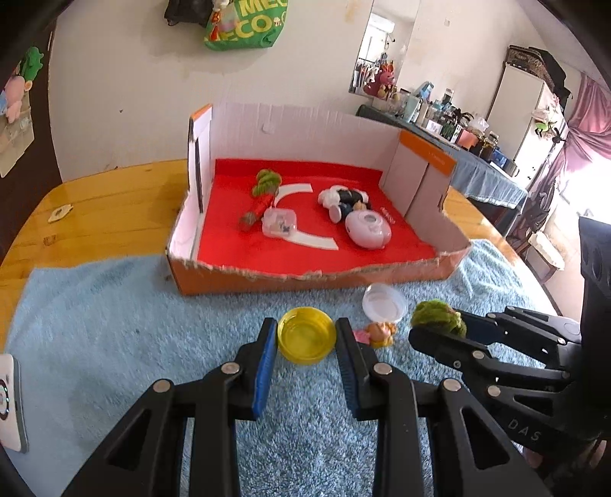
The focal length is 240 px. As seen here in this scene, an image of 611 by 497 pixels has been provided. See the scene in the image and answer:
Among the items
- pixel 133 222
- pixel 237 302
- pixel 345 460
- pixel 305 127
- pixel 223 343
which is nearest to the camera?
pixel 345 460

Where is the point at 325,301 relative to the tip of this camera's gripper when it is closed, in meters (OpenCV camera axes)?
(0.016, -0.003, 0.061)

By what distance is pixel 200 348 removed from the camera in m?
0.146

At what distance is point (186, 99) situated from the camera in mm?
958

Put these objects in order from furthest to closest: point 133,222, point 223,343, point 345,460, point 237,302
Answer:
1. point 133,222
2. point 237,302
3. point 223,343
4. point 345,460

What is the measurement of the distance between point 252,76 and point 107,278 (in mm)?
1358

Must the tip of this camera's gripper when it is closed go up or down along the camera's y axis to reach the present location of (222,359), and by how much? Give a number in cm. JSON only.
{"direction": "down", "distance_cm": 3.1}

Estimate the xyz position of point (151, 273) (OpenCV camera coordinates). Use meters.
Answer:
(-0.138, 0.009, 0.177)

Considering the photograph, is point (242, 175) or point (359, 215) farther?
point (242, 175)

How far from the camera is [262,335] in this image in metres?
0.096

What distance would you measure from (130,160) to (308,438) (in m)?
1.607

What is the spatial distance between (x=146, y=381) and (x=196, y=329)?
0.186ft

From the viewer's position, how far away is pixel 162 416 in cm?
4.7

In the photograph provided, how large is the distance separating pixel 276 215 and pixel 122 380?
0.684 feet

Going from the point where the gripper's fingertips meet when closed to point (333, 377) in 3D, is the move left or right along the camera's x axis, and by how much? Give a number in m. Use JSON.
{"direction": "right", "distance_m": 0.020}

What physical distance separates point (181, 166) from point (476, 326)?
440mm

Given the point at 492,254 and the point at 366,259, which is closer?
the point at 366,259

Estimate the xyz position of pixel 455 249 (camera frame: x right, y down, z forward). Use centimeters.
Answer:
(16.8, -1.6, 22.5)

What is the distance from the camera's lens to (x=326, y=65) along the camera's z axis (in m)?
1.042

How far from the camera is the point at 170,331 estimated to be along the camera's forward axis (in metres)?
0.149

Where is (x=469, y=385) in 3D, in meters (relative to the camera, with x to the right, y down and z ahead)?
(0.079, 0.059, 0.081)

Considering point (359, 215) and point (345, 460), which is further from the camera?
point (359, 215)

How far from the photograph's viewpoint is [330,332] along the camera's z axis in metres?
0.116

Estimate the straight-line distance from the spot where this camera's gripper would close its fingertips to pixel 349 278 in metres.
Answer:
0.063

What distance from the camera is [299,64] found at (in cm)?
100.5

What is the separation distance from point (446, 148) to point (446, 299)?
992 mm

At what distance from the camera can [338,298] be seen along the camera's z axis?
197mm
